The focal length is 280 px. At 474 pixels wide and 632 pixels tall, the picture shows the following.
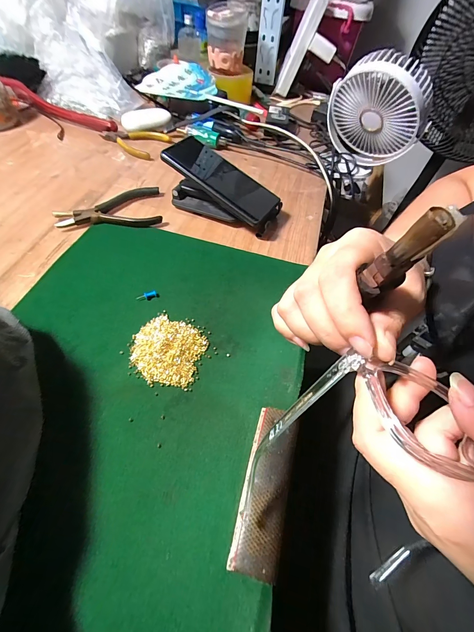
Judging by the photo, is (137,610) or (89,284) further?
(89,284)

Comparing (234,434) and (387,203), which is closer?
(234,434)

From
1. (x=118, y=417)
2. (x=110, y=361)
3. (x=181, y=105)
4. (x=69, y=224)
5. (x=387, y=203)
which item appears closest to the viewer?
(x=118, y=417)

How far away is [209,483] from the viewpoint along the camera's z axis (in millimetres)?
231

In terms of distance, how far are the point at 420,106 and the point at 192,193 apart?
34.8 cm

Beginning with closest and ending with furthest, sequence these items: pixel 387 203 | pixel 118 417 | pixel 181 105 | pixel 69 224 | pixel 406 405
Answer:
pixel 406 405 < pixel 118 417 < pixel 69 224 < pixel 181 105 < pixel 387 203

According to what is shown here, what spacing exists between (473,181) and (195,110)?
49.1cm

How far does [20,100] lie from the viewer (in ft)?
1.846

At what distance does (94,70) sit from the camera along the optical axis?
1.839ft

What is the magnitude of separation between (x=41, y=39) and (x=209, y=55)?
33.0 cm

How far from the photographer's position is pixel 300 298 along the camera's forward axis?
15.0cm

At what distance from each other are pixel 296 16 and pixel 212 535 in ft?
3.227

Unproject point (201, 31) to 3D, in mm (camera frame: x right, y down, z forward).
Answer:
(-81, -639, 639)

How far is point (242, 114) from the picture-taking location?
0.540 metres

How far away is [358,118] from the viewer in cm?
46.4

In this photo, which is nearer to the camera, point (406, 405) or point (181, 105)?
point (406, 405)

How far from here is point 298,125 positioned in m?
0.614

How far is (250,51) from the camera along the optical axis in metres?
0.650

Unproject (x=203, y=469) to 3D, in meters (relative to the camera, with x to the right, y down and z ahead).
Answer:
(-0.027, 0.128, 0.236)

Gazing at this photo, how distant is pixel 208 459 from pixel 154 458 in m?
0.045

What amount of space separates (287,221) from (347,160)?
0.200 meters

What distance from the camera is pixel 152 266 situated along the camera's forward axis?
0.360 metres

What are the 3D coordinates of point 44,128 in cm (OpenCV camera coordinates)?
(-35.8, -34.8, 53.0)
